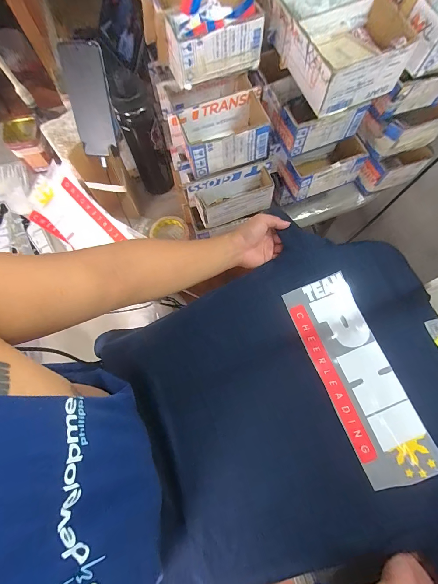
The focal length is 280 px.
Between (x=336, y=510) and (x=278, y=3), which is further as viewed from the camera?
(x=278, y=3)

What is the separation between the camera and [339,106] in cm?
49.7

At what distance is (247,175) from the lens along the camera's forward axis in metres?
0.591

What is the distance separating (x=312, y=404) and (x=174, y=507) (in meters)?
0.263

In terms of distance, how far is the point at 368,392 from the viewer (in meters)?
0.441

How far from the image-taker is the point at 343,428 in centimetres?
42.5

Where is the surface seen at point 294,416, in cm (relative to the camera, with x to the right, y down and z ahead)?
(12.6, 20.7, 44.7)

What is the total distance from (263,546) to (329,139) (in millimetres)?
711

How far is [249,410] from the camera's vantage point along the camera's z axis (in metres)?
0.462

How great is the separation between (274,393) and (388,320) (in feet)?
0.784

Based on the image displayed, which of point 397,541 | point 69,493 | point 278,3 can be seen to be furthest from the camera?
point 278,3

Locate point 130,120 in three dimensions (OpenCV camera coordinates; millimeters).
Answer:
(-170, -330, 554)

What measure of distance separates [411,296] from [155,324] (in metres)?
0.473

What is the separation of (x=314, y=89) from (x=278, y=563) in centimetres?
74.5

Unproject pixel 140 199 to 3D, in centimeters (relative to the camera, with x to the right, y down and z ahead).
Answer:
(-20.9, -24.6, 76.2)

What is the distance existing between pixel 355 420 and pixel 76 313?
433 millimetres

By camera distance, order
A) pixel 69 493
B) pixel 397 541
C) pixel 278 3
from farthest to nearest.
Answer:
pixel 278 3 → pixel 397 541 → pixel 69 493

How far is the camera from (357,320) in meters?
0.475

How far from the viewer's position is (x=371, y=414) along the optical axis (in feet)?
1.413

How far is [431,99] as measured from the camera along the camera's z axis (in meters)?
0.572

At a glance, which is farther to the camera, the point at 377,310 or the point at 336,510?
the point at 377,310

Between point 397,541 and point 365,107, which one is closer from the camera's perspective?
point 397,541

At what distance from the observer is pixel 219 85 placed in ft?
1.863
